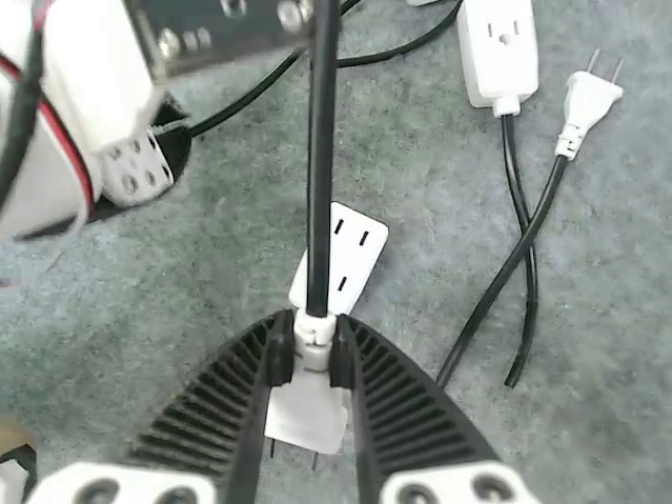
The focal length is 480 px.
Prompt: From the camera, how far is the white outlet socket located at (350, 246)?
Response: 22.1 centimeters

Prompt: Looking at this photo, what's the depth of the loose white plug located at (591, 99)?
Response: 23.6 centimeters

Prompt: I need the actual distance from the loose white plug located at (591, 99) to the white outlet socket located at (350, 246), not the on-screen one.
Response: 14.0 centimeters

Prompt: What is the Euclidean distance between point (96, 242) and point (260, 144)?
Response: 9.5 centimeters

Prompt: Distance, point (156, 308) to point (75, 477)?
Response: 16.8 centimeters

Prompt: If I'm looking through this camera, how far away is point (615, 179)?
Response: 24.4 centimeters

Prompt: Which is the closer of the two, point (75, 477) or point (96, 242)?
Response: point (75, 477)

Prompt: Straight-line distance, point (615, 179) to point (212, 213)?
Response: 20.5 centimeters

